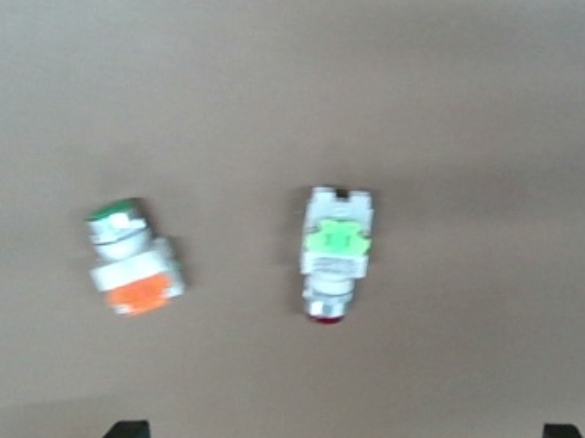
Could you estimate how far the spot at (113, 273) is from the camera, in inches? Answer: 15.7 inches
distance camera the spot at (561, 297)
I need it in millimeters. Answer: 440 millimeters
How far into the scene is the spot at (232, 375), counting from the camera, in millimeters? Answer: 451 millimeters
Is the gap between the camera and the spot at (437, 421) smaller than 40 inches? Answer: yes
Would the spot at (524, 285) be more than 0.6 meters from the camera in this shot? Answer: no
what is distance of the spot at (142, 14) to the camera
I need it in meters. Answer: 0.380 meters
